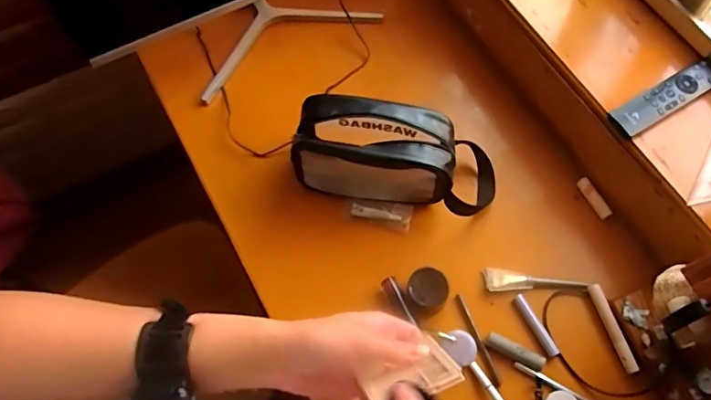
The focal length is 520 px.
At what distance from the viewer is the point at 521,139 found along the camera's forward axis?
31.97 inches

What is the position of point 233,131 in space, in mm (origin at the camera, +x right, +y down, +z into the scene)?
(-179, -102, 800)

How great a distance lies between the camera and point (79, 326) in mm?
406

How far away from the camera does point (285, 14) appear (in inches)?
34.81

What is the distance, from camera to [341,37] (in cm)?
86.4

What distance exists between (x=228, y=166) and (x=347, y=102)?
215 millimetres

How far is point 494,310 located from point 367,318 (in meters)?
0.294

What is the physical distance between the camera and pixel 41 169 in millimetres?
1327

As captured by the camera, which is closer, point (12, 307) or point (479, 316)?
point (12, 307)

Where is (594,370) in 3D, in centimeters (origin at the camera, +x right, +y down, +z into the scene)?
(29.9, 21.3, 62.5)

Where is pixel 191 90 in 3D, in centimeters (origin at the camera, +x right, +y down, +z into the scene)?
(-24.7, -16.6, 82.2)

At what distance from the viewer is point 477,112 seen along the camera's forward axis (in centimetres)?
85.2

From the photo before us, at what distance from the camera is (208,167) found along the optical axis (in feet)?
2.514

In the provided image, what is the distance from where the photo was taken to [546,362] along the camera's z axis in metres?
0.638

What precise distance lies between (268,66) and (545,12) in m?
0.431

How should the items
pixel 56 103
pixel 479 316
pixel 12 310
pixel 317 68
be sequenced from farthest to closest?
pixel 56 103 > pixel 317 68 > pixel 479 316 > pixel 12 310

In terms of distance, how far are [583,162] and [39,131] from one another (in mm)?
1152

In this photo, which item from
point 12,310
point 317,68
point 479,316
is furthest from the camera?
point 317,68

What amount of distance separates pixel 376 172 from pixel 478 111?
280mm

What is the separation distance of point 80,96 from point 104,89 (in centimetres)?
4.9

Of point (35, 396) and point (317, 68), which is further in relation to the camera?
point (317, 68)

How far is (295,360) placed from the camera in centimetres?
40.1

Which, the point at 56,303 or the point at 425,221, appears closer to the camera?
the point at 56,303
